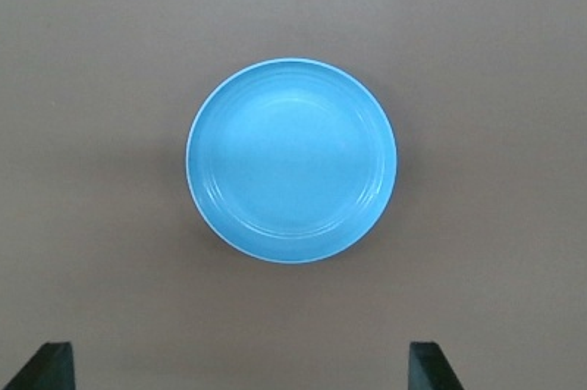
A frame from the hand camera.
Query: What's the fingertip-to-target distance if the target is the blue plate at (292, 141), in centimetres?
Result: 39.0 centimeters
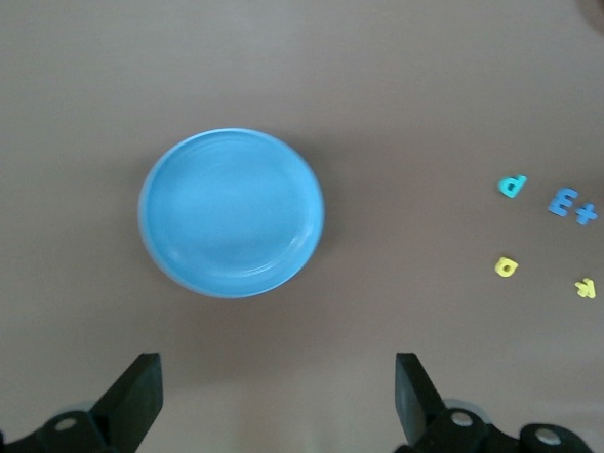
Query: What's the fingertip-to-target distance if the target is the blue plate at (232, 206), in centimetres?
Result: 30.8 centimeters
